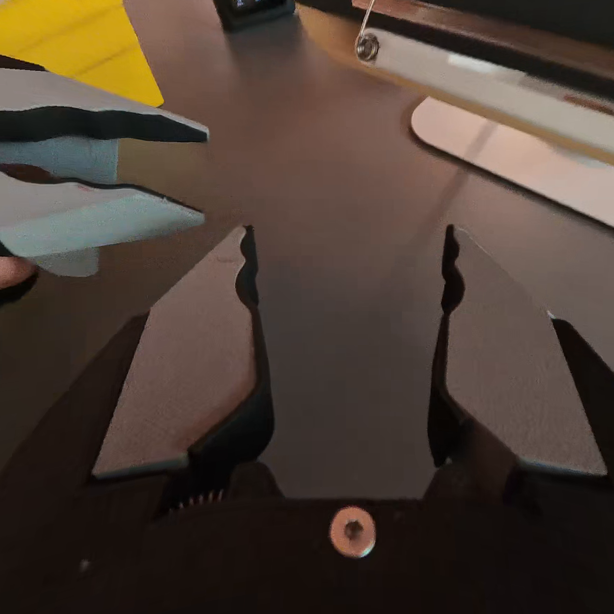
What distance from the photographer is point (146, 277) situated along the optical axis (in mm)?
248

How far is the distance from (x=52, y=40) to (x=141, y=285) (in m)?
0.171

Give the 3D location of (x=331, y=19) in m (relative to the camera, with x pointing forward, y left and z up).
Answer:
(0.187, -0.013, 0.151)

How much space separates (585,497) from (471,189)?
0.697ft

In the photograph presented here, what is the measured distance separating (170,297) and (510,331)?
0.266 ft

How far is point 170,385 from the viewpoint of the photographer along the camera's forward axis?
0.079m

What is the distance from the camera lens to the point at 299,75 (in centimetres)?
31.9

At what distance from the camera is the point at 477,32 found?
142mm

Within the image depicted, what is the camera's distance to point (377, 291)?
0.699 ft

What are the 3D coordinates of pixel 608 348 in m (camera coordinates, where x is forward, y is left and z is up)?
(0.174, -0.145, -0.019)

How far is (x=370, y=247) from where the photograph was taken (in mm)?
227

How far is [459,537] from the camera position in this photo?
5.1cm

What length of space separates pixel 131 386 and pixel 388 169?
22.3 centimetres

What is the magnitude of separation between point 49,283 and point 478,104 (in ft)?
0.862

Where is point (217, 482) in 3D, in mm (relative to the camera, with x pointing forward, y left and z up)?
(74, 15, -29)

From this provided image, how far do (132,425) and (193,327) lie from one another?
0.025 m

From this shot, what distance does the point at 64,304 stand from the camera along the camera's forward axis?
25.1 centimetres

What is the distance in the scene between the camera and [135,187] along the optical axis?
15.0cm
